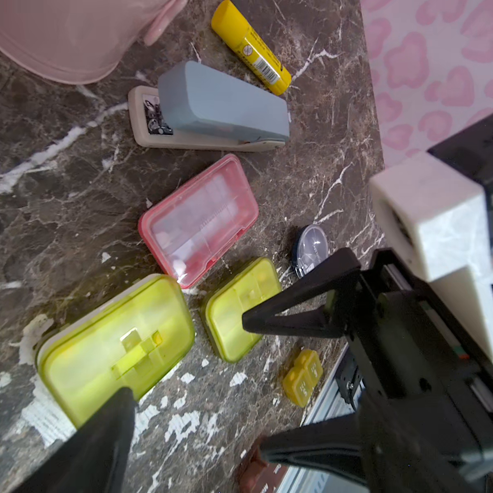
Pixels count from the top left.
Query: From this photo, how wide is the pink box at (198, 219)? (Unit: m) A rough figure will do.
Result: roughly 0.07 metres
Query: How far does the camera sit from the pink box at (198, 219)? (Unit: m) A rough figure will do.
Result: roughly 0.23 metres
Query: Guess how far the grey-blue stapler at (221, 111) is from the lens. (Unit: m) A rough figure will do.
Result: roughly 0.19 metres
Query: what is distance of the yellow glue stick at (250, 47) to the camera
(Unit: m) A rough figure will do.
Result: roughly 0.27 metres
